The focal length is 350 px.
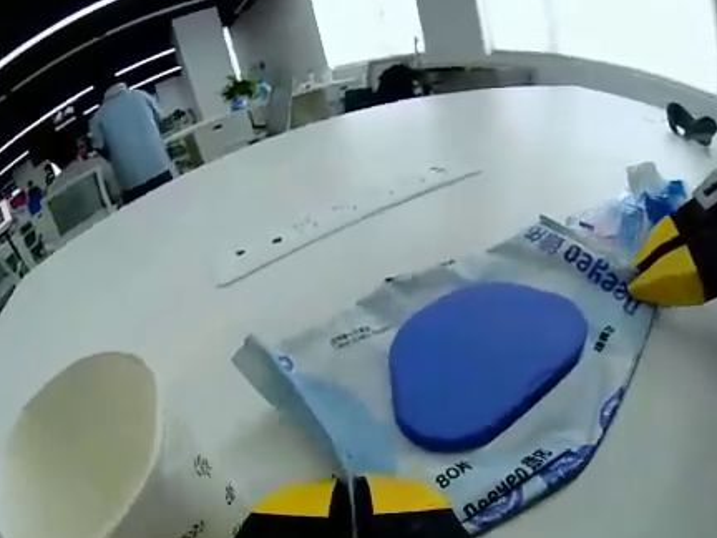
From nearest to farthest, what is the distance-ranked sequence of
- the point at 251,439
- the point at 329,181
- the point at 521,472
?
the point at 521,472 → the point at 251,439 → the point at 329,181

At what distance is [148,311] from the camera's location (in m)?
0.255

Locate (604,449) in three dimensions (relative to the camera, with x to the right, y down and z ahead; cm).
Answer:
(10.4, 6.8, 10.4)

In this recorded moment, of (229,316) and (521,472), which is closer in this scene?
(521,472)

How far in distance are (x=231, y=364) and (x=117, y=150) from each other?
241.0cm

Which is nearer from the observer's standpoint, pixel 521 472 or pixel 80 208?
pixel 521 472

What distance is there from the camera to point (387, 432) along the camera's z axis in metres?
0.130

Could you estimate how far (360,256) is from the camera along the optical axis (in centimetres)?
25.4

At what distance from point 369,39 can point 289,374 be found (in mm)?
3954

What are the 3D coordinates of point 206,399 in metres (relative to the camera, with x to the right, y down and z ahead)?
(-0.082, 0.068, 0.166)

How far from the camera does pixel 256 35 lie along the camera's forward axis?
15.526 feet

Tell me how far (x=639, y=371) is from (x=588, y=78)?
2.416 meters

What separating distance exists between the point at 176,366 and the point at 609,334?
9.93 inches

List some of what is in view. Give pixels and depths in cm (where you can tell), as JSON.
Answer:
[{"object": "white power strip", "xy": [347, 216], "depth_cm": 31.7}, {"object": "white desk", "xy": [322, 161], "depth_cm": 49.3}, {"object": "paper cup", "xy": [98, 469], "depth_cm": 7.9}, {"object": "crumpled blue-and-clear bag", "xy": [629, 211]}, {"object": "clear pouch", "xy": [480, 377]}]

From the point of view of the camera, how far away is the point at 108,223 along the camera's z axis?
0.581 m

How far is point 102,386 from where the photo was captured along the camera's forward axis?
0.264 feet

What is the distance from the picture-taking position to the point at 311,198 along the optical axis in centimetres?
37.5

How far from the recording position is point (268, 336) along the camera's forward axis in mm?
200
